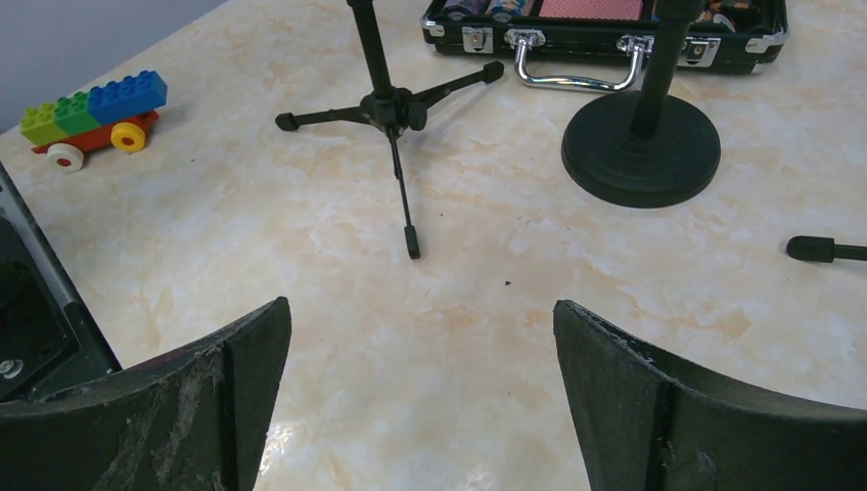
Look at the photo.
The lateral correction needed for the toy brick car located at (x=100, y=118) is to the left.
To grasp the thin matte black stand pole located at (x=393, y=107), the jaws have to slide left.
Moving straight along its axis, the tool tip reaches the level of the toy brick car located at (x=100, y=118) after 28 cm.
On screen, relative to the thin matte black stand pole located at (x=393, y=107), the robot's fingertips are lower.
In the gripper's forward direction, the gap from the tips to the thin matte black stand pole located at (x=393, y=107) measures 21 cm.
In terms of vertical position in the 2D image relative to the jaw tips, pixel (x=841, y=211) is further up.
